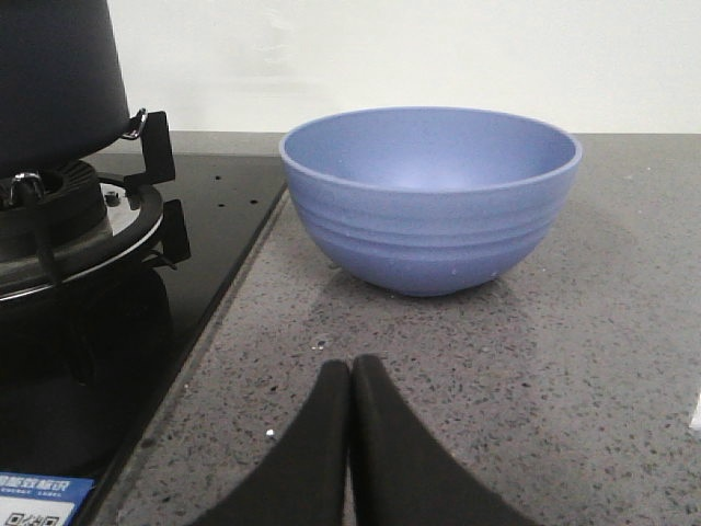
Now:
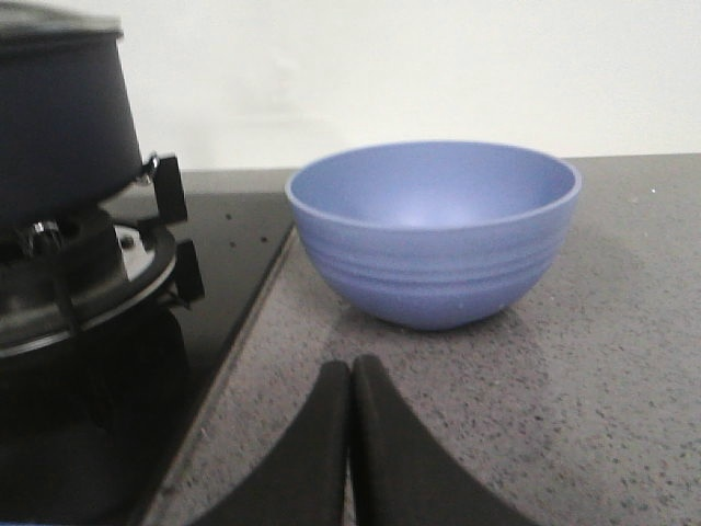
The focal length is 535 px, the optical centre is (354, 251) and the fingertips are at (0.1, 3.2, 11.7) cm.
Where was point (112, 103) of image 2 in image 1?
[100, 55]
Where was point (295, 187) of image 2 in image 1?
[288, 147]
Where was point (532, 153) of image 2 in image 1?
[533, 123]
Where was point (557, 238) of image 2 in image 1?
[555, 207]
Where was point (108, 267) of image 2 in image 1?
[92, 222]
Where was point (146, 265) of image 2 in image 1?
[131, 222]
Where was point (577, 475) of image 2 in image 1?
[562, 441]
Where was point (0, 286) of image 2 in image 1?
out of view
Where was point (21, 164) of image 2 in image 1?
[3, 112]
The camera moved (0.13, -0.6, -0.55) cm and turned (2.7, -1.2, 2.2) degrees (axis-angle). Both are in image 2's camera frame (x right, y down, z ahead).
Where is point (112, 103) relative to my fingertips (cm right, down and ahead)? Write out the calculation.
Match in image 1: (100, 55)
Lens distortion: small
With the camera's turn undone = (100, 55) rotated by (-2.7, 1.2, -2.2) degrees = (111, 94)
Disparity in y = 94 - 103 = -9 px, too small to triangulate
Depth by eye ≈ 29.9 cm
Right of the camera = (x - centre x) * depth / focal length = (112 - 354) * 29.9 / 535 = -13.5 cm
Down from the camera = (y - centre y) * depth / focal length = (103 - 251) * 29.9 / 535 = -8.3 cm
From the fingertips = (right, down, depth) - fingertips = (-13.5, -8.3, 29.9) - (0.1, 3.2, 11.7) = (-13.6, -11.5, 18.2) cm
Between the fingers? no
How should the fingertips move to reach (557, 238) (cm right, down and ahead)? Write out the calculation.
Match in image 1: (555, 207)
Lens distortion: small
With the camera's turn undone = (555, 207) rotated by (-2.7, 1.2, -2.2) degrees = (566, 224)
Disparity in y = 224 - 238 = -14 px
Pixels from centre = 224 - 251 = -27 px
Depth = (focal length * move down - pixels from centre * move ahead) / disparity = (535 * (-0.6) - (-27) * (-0.55)) / (-14) = (-321 - 14.85) / (-14) = -335.85 / (-14) = 24.0 cm
Right of the camera = (x - centre x) * depth / focal length = (557 - 354) * 24.0 / 535 = 9.1 cm
Down from the camera = (y - centre y) * depth / focal length = (238 - 251) * 24.0 / 535 = -0.6 cm
From the fingertips = (right, down, depth) - fingertips = (9.1, -0.6, 24.0) - (0.1, 3.2, 11.7) = (9.0, -3.8, 12.3) cm
Between the fingers? no
